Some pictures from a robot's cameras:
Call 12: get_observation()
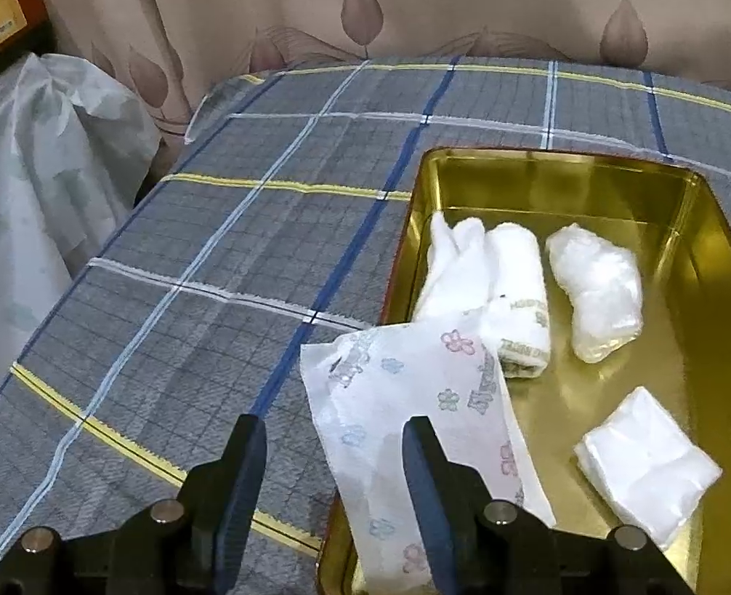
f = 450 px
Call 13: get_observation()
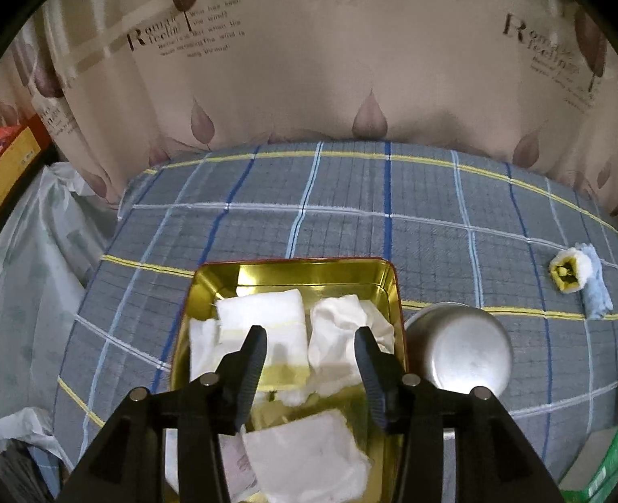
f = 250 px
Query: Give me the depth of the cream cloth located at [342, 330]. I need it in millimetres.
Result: It's about 150 mm away.
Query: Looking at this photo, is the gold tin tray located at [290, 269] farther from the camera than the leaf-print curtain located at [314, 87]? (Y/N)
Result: N.
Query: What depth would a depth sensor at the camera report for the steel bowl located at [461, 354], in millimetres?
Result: Roughly 146 mm from the viewpoint.
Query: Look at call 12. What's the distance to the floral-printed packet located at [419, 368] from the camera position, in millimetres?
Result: Its depth is about 153 mm.
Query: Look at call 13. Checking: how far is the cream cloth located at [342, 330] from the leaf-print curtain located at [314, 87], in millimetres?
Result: Looks like 306 mm.
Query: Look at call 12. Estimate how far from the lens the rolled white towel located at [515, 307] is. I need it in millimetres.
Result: Somewhere near 191 mm.
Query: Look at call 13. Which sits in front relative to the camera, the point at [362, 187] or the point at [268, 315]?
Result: The nearer one is the point at [268, 315].
